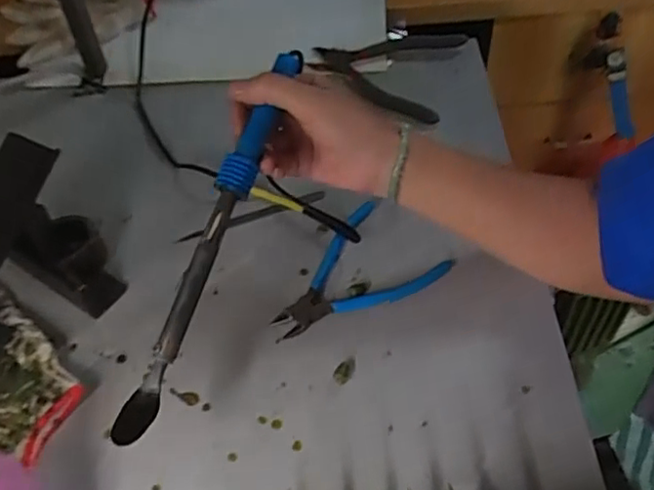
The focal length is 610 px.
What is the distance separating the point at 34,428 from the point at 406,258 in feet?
1.042

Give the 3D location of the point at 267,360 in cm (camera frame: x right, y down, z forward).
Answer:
(-4.6, 9.0, 47.3)

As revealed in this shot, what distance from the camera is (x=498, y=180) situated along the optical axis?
1.599 ft

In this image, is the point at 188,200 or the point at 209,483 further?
the point at 188,200

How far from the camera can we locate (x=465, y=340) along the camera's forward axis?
1.544ft

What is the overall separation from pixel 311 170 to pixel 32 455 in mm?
292

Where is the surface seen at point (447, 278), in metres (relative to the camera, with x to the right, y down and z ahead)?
(0.100, 0.028, 0.502)

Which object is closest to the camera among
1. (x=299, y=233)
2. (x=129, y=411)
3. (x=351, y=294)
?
(x=129, y=411)

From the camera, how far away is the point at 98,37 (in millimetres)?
782

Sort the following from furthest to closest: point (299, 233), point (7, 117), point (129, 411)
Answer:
point (7, 117) → point (299, 233) → point (129, 411)

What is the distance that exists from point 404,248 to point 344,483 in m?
0.203

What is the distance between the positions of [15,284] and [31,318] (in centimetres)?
6.3

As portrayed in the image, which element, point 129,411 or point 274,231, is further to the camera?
point 274,231

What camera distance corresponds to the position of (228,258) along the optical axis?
53.7 cm

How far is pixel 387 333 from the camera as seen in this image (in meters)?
0.477

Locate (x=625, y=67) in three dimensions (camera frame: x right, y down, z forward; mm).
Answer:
(388, -231, 789)

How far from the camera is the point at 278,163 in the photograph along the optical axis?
431 mm

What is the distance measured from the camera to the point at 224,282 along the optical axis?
0.529m

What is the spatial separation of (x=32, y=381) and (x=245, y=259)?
19.5cm

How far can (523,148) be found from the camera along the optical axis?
36.53 inches

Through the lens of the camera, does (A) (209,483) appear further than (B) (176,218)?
No

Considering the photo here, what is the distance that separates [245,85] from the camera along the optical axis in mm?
416

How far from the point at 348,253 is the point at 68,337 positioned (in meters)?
0.245
